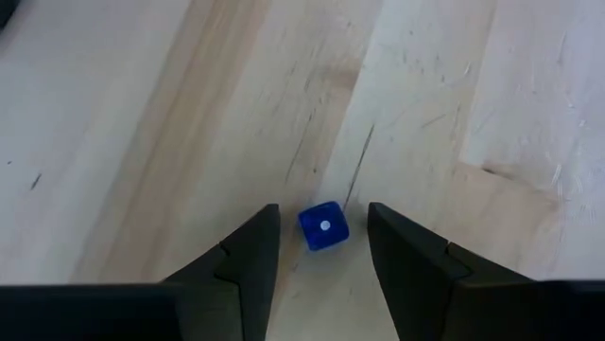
Operator: Where along the depth axis is pixel (250,231), counting from the camera, in millimeters? No need to be exact. Number only.
Robot: 82
Operator: In this picture, how far from the camera is pixel (450,260), in millimeters? No need to be exact. Number only.
Robot: 66
Operator: If I'm looking through this camera, how far away is pixel (354,201), in millimeters? No need to be exact. Number only.
Robot: 112
Operator: Give me the range from the camera to pixel (314,200). [millimeters] No need to be exact. Number only.
Robot: 112
